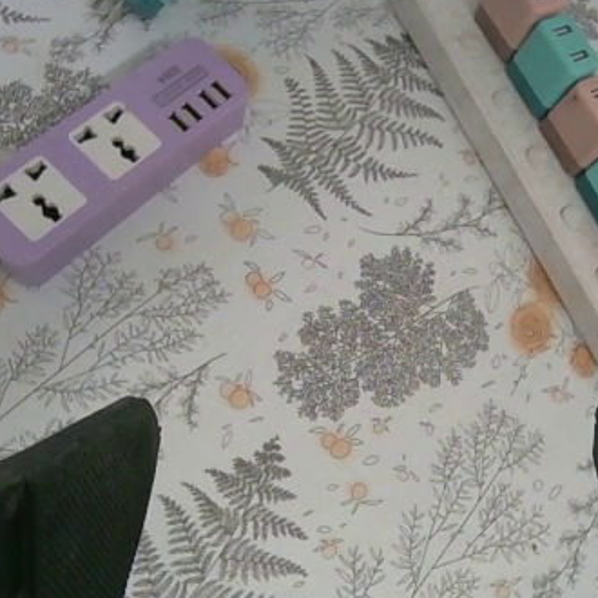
Input: Suppose a robot labels objects in order along a horizontal pass, and the purple socket at (102, 160) gets a later label than the white strip at (515, 178). Did it start at the right or left?
Output: right
Input: From the camera's view, can you rule out the white strip at (515, 178) being to the left of the purple socket at (102, 160)?
Output: yes
